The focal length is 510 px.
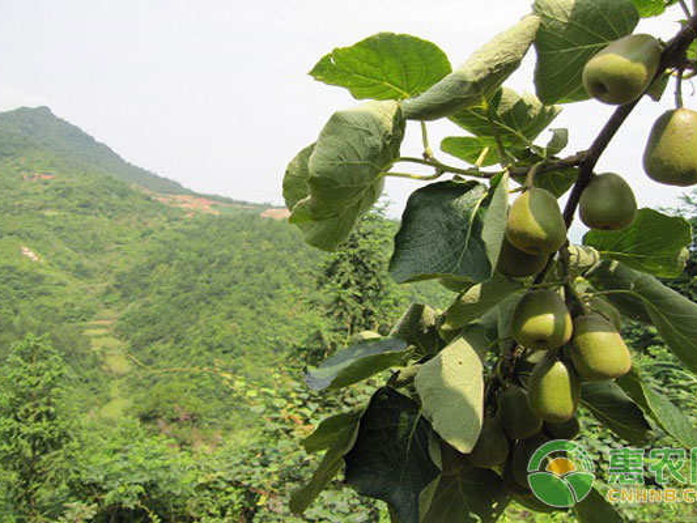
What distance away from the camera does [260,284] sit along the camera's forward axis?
83.0ft

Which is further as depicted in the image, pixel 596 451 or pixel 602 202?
pixel 596 451

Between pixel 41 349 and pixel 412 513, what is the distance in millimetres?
7119

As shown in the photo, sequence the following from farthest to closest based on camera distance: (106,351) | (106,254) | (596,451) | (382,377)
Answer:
(106,254)
(106,351)
(382,377)
(596,451)

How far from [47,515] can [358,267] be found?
13.8 feet

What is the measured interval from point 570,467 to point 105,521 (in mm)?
6197

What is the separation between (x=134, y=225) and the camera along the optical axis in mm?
47179

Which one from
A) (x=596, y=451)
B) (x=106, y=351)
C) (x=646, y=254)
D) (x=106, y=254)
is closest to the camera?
(x=646, y=254)

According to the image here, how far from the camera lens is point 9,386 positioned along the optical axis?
5902mm

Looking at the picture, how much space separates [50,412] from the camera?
5.96 meters

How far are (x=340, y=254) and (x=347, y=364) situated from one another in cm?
537

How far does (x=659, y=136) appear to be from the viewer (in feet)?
1.51

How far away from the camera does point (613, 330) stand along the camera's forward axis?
52 centimetres

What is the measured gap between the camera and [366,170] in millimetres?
488

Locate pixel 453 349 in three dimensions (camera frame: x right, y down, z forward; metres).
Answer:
(0.11, 0.10, 0.56)

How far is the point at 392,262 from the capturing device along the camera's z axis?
20.2 inches

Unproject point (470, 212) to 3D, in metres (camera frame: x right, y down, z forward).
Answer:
(0.13, -0.05, 0.55)

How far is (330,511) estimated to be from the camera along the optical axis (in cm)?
270

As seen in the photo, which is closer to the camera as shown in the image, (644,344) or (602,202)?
(602,202)

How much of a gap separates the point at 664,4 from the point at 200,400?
668 inches

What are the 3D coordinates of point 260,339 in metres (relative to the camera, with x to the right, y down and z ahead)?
(-3.27, 2.90, 19.22)

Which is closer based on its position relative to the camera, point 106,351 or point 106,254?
point 106,351

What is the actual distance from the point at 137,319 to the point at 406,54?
34375 millimetres
